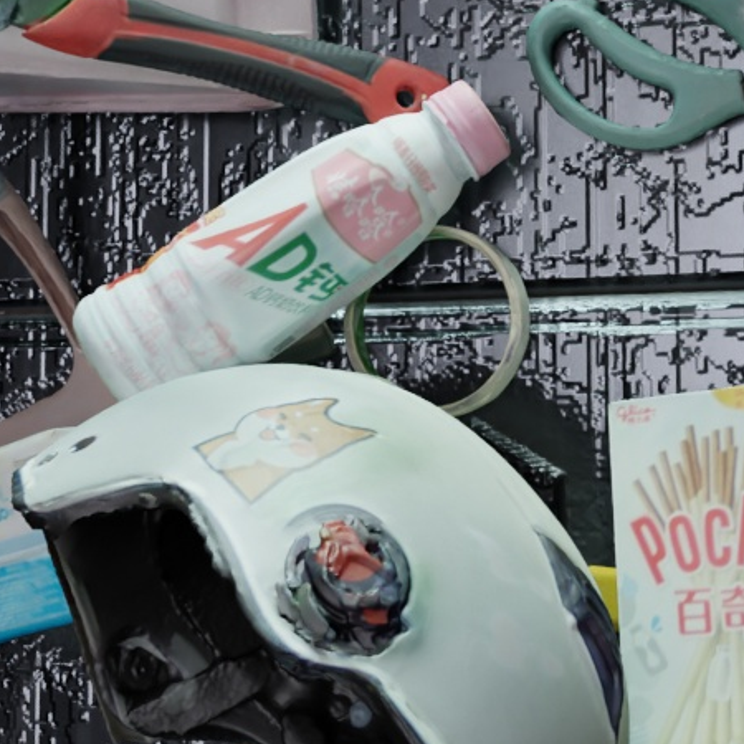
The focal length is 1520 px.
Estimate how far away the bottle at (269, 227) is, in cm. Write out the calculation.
Endpoints: (102, 381), (492, 112)
True size: about 20.4 cm
Size in the image = sqrt((492 - 102)^2 + (381 - 112)^2) = 474 px
Distance = focal length * true size / size in the image = 1520 * 20.4 / 474 = 65.4 cm
